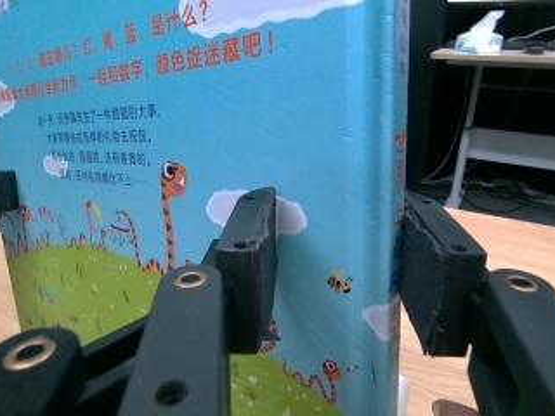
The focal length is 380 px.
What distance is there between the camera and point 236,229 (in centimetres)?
8.1

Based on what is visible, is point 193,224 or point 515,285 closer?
point 515,285

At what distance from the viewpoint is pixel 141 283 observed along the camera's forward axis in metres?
0.168

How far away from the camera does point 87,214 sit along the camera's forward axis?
0.609 feet

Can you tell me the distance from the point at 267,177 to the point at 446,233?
46 millimetres

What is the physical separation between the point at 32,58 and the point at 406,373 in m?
0.317

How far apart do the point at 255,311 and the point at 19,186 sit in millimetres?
206

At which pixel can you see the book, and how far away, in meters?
(198, 113), 0.114 meters

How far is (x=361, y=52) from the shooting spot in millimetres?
79

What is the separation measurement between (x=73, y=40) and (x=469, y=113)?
1764 mm

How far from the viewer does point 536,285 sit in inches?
2.63

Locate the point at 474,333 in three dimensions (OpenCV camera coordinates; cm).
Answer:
(4.0, 2.5, 7.3)

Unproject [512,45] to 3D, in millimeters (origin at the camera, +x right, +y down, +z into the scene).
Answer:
(825, -570, 1260)

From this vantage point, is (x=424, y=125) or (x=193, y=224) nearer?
(x=193, y=224)

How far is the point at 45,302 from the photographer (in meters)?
0.239

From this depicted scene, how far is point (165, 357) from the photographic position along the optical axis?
2.11 inches

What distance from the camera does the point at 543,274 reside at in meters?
0.382

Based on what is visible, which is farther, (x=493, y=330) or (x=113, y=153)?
(x=113, y=153)
